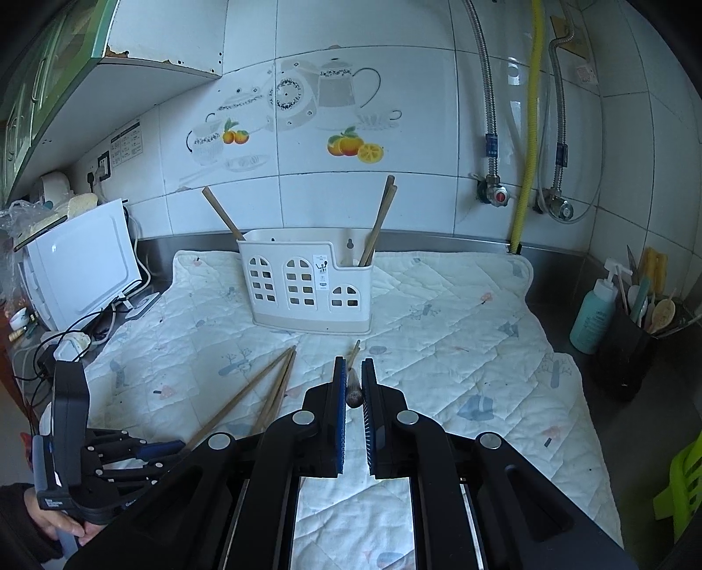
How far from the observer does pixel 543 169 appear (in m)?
0.348

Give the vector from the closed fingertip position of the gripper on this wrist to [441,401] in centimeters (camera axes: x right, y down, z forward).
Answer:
(10.3, 8.2, 15.1)

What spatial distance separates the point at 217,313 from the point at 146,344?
15.0 cm

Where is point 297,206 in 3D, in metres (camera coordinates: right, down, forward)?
(-0.103, -0.178, 0.499)

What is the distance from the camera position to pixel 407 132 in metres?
0.395

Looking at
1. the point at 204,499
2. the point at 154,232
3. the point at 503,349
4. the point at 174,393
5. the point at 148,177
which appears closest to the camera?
the point at 204,499

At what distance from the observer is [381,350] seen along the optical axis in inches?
14.38

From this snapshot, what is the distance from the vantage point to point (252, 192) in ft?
1.629

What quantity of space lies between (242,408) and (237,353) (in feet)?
0.339

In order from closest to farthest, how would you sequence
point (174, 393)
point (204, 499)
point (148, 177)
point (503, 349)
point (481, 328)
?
1. point (204, 499)
2. point (174, 393)
3. point (503, 349)
4. point (481, 328)
5. point (148, 177)

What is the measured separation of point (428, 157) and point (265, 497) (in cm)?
49.0

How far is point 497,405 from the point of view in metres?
0.260

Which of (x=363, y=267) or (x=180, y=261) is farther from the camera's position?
(x=180, y=261)

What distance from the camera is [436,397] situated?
286mm

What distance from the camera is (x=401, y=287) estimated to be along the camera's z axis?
49.8cm

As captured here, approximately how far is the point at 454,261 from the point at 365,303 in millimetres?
195

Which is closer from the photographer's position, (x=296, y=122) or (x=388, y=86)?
(x=388, y=86)

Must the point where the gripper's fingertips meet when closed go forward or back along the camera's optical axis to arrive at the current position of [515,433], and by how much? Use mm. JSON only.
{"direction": "forward", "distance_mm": 95}

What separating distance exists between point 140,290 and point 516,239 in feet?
2.941

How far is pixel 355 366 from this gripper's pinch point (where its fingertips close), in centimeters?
21.0

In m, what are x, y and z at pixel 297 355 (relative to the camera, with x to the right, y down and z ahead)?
(-0.072, 0.079, 0.360)

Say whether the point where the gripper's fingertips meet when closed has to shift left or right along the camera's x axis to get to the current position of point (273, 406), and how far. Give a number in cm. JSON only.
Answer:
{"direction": "left", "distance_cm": 8.8}

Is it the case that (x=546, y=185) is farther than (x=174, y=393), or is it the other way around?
(x=546, y=185)

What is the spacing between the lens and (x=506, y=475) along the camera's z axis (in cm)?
4.9

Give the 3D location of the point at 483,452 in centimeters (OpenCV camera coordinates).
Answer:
(3.7, 4.3, 5.9)

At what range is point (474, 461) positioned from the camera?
0.061m

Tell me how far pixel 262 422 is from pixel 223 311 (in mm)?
262
